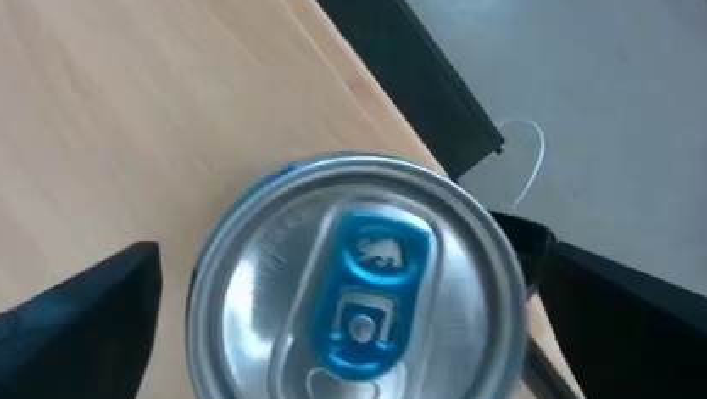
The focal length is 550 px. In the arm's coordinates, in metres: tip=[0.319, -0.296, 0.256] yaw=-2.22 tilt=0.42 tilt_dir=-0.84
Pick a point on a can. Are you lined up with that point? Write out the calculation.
Can: at (358, 297)
Spot straight below the gripper: (340, 256)
Error right in the picture ~ 0.005 m
Error up in the picture ~ -0.010 m
Picture right, in the arm's axes = (cos(yaw), sin(yaw)) = (cos(-2.22), sin(-2.22)) = (-0.605, -0.797)
Picture up, in the arm's axes = (-sin(yaw), cos(yaw)) = (0.797, -0.605)
Move = error right * picture right + error up * picture up = 0.005 * (-0.605, -0.797) + (-0.010) * (0.797, -0.605) = (-0.011, 0.002) m
Target = tip + move = (0.319, -0.296) + (-0.011, 0.002) = (0.308, -0.294) m
Length of the move = sqrt((-0.011)**2 + 0.002**2) = 0.011 m
Lined up (within 0.02 m)? 0.011 < 0.02, so yes
